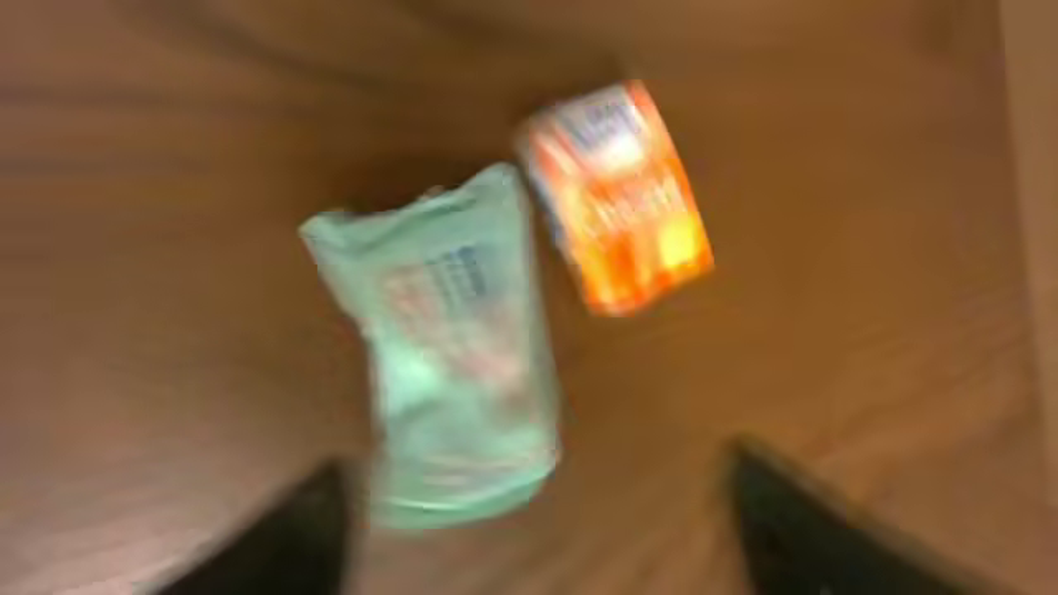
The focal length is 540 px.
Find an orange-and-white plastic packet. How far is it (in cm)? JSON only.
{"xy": [597, 149], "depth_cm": 19.8}
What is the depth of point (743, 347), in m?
0.26
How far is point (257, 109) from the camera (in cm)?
18.3
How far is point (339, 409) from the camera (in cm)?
19.3
